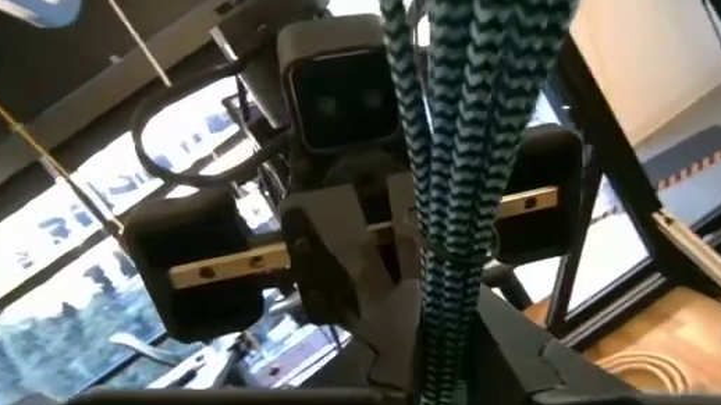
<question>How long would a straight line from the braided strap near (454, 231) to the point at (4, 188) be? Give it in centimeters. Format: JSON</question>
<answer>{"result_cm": 396}</answer>
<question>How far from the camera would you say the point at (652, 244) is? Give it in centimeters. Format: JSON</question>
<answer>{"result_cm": 59}</answer>
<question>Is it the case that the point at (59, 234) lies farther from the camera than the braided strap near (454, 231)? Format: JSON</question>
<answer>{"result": true}</answer>
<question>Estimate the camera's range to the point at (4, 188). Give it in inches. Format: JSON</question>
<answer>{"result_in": 127}</answer>
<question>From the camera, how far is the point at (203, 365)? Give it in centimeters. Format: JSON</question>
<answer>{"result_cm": 224}</answer>
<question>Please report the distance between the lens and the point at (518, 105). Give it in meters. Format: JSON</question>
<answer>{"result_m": 0.06}</answer>
